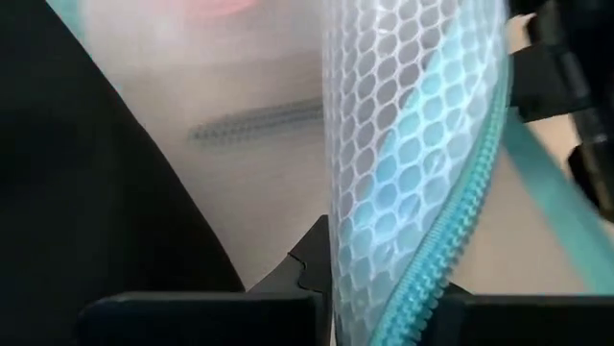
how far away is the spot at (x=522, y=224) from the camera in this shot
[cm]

20.3 centimetres

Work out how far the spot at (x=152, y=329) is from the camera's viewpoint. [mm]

35 millimetres

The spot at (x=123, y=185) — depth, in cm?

9.7 centimetres

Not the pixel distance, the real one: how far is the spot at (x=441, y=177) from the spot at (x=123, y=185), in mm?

92 millimetres

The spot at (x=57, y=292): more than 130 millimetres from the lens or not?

No

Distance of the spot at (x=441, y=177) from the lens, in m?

0.059 metres

